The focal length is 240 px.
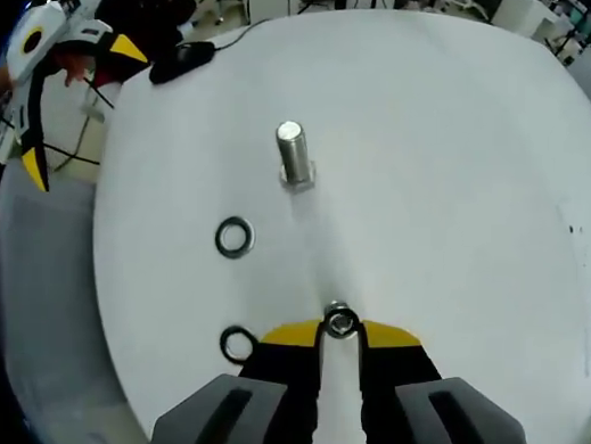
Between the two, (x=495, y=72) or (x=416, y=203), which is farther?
(x=495, y=72)

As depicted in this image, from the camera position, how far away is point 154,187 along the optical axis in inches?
8.81

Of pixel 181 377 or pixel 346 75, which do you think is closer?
pixel 181 377

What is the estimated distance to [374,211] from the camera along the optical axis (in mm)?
191

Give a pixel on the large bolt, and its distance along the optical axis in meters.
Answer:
(290, 154), 0.158 meters

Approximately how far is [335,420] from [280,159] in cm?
23.1

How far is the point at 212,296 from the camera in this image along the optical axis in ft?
0.610

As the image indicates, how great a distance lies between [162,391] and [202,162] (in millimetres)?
230

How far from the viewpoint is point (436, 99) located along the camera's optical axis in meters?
0.222

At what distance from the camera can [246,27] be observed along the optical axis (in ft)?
0.980

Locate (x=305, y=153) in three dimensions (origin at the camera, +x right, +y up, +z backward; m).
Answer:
(0.006, 0.047, -0.162)

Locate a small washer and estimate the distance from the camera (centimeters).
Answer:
(339, 322), 11.9 centimeters

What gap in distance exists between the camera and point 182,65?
0.263 m

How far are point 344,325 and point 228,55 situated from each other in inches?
13.97

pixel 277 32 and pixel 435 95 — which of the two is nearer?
pixel 435 95

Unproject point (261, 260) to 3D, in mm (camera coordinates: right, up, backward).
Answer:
(-28, -30, -190)

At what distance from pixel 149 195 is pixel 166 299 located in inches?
4.27

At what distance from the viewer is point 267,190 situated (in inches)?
8.14

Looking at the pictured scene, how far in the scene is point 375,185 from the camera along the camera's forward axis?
19.8 centimetres
